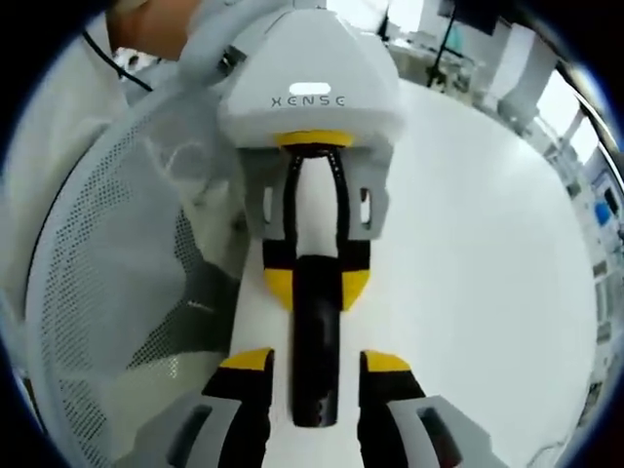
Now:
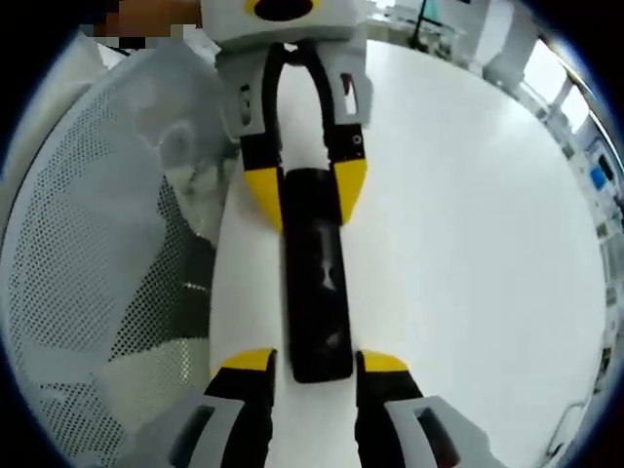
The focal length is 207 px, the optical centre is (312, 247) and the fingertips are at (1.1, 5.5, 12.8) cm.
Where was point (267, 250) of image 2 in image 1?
[278, 320]
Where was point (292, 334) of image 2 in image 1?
[295, 389]
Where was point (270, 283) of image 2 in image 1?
[280, 347]
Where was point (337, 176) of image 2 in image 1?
[343, 281]
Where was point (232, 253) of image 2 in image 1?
[249, 316]
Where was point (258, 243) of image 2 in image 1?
[271, 313]
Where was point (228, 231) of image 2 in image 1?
[246, 299]
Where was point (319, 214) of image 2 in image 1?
[324, 295]
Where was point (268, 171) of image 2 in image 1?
[285, 271]
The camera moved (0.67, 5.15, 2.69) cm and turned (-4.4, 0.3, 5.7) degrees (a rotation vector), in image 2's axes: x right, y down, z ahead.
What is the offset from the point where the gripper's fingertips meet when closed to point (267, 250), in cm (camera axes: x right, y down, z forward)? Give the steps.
Match in image 1: (278, 320)
Lens distortion: too large to triangulate
Estimated depth ≈ 15.8 cm
Right of the camera = (x − centre x) × depth / focal length = (267 − 312) × 15.8 / 207 = -3.4 cm
Down from the camera = (y − centre y) × depth / focal length = (250 − 247) × 15.8 / 207 = 0.2 cm
Offset = (right, down, depth) − fingertips = (-3.4, 0.2, 15.8) − (1.1, 5.5, 12.8) = (-4.5, -5.3, 3.0) cm
Between the fingers? no
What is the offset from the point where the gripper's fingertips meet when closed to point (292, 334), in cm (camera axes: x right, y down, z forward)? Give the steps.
Match in image 1: (295, 389)
Lens distortion: too large to triangulate
Estimated depth ≈ 13.7 cm
Right of the camera ≈ -1.5 cm
Down from the camera ≈ 6.2 cm
Offset = (right, down, depth) − fingertips = (-1.5, 6.2, 13.7) − (1.1, 5.5, 12.8) = (-2.6, 0.7, 0.9) cm
Between the fingers? maybe
